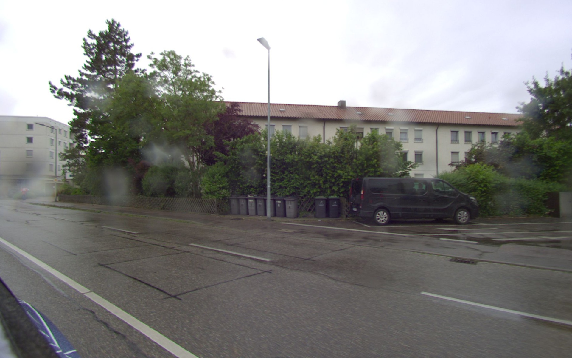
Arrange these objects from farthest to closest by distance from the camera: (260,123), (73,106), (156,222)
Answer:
(260,123) > (73,106) > (156,222)

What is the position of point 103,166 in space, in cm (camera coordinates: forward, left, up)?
(2421, 1451, 95)

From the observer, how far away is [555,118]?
19099 mm

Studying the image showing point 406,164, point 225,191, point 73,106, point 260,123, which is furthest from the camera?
point 260,123

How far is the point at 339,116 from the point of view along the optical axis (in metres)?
35.2

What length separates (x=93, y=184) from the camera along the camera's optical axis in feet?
87.2

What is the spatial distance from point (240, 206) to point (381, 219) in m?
7.50

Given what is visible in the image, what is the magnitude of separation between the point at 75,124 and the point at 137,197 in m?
9.19

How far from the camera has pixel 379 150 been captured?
14676 mm

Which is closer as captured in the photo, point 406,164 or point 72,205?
point 406,164

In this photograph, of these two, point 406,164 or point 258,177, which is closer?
point 406,164

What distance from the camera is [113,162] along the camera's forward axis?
2289 cm

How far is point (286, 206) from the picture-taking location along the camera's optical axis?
592 inches

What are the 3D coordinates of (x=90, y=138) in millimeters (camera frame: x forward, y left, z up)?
(26663, 17114, 3439)

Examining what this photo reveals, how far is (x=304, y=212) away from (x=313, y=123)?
67.2ft

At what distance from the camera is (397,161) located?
15.4 meters

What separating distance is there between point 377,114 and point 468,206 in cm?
2682

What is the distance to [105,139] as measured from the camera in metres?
25.2

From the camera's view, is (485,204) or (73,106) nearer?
(485,204)

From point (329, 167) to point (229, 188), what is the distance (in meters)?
6.06

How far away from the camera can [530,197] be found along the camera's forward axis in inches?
598

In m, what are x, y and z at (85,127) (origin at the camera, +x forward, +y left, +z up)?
(25.55, 16.81, 4.23)

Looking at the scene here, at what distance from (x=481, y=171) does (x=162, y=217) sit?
16728 mm
